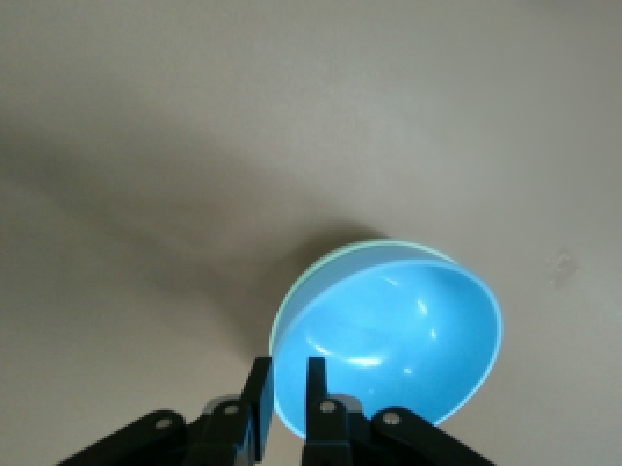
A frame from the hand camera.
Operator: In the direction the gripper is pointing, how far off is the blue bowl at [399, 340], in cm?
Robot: 10
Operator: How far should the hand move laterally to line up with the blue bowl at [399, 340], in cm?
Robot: 7 right
